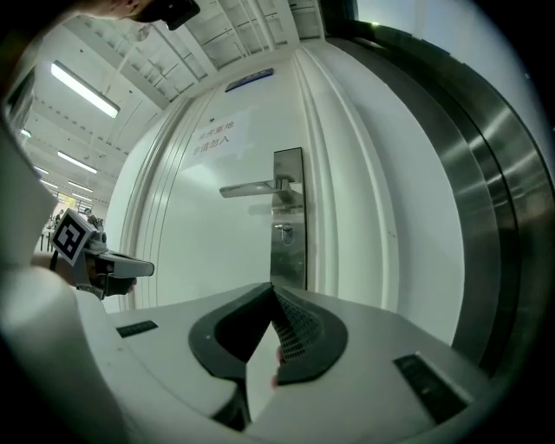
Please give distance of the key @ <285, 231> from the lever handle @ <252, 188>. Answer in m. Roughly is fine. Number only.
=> 0.10
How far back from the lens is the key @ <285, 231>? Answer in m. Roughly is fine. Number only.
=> 0.25
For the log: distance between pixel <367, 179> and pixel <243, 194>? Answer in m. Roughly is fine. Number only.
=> 0.21
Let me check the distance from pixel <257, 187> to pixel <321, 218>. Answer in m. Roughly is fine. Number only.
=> 0.12
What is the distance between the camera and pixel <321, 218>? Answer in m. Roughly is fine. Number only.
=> 0.21
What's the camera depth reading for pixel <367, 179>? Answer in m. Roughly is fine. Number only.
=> 0.18
